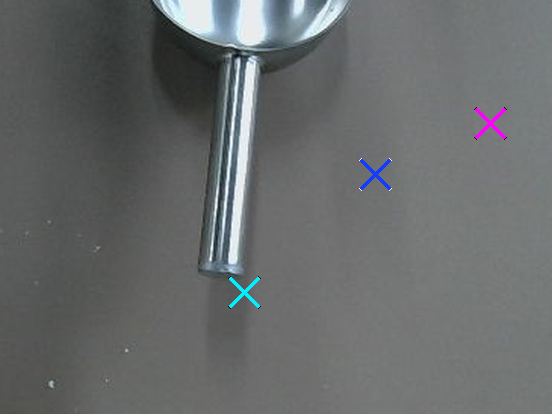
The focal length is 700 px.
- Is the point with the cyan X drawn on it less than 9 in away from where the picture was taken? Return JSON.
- {"answer": false}
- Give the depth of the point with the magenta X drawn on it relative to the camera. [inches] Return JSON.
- {"answer_in": 13.9}
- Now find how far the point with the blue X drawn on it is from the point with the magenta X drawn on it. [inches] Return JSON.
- {"answer_in": 2.5}
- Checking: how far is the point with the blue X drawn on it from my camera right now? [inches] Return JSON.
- {"answer_in": 13.4}
